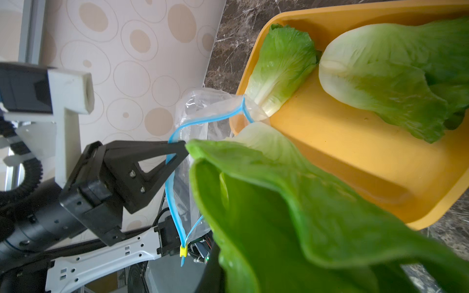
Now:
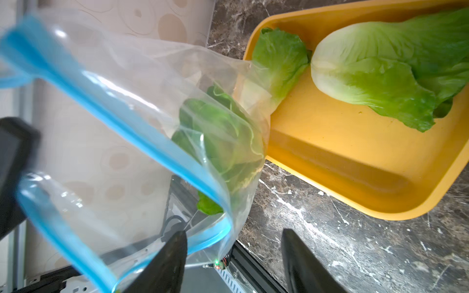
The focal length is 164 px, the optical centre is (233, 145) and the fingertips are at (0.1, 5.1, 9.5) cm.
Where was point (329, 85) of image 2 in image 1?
[336, 87]
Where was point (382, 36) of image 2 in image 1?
[396, 40]
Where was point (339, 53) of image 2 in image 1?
[350, 54]
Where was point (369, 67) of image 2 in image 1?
[380, 70]
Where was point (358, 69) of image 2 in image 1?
[368, 72]
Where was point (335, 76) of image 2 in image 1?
[343, 77]
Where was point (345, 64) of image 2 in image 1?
[354, 66]
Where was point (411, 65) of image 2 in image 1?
[425, 70]
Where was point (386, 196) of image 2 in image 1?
[386, 207]
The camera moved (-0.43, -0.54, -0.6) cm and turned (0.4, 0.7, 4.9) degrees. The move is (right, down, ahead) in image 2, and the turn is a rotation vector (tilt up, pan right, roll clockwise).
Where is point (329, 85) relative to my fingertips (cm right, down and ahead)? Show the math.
Same point in image 1: (336, 87)
Lens distortion: small
Without the rotation = (336, 87) rotated by (-0.4, -0.7, -4.9) degrees = (328, 80)
Parallax in y = 80 - 85 = -5 px, too small to triangulate
Depth by eye: about 26.0 cm
Right of the camera: about 15.2 cm
Down from the camera: about -8.9 cm
Offset = (right, down, depth) - fingertips = (15.2, -8.9, 26.0) - (0.1, 5.1, 9.5) = (15.1, -14.0, 16.5) cm
Between the fingers? no
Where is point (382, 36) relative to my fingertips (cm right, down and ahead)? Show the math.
Same point in image 1: (396, 40)
Lens distortion: small
Without the rotation = (396, 40) rotated by (-0.4, -0.7, -4.9) degrees = (382, 30)
Parallax in y = 30 - 36 = -6 px, too small to triangulate
Depth by eye: about 19.2 cm
Right of the camera: about 17.5 cm
Down from the camera: about -11.9 cm
Offset = (right, down, depth) - fingertips = (17.5, -11.9, 19.2) - (0.1, 5.1, 9.5) = (17.4, -17.0, 9.7) cm
Between the fingers? no
